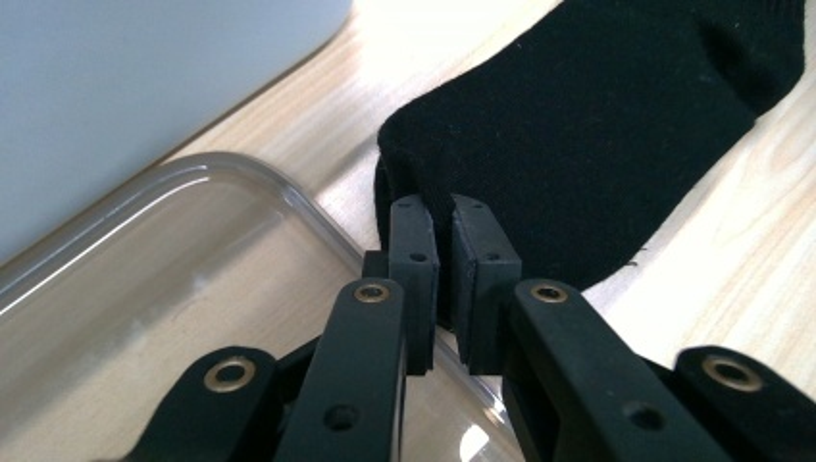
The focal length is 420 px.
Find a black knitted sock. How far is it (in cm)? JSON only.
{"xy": [576, 133], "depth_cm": 15.0}
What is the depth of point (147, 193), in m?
0.139
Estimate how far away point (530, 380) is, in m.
0.073
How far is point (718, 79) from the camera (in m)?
0.166
